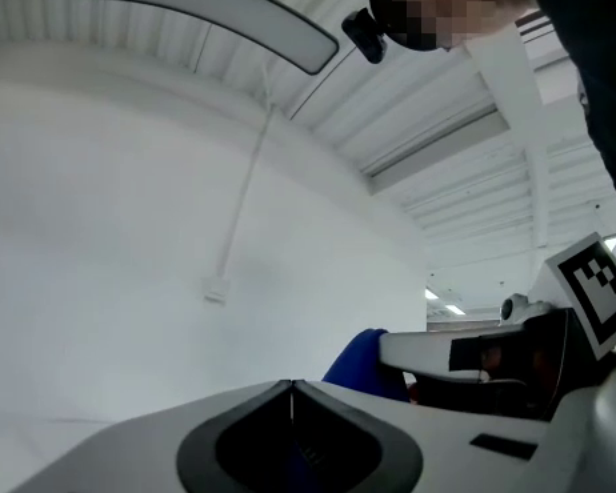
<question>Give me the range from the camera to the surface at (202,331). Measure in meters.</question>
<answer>The camera is 0.664 meters from the surface at (202,331).</answer>
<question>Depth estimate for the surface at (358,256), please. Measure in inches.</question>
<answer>Approximately 52.6 inches.</answer>
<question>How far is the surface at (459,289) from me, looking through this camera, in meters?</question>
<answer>It's roughly 3.444 meters from the lens.</answer>
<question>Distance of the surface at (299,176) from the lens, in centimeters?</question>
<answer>Roughly 122.7 centimeters from the viewpoint.</answer>
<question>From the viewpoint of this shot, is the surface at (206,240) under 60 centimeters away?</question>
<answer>nope</answer>
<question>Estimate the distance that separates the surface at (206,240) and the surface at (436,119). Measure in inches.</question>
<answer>64.3 inches</answer>
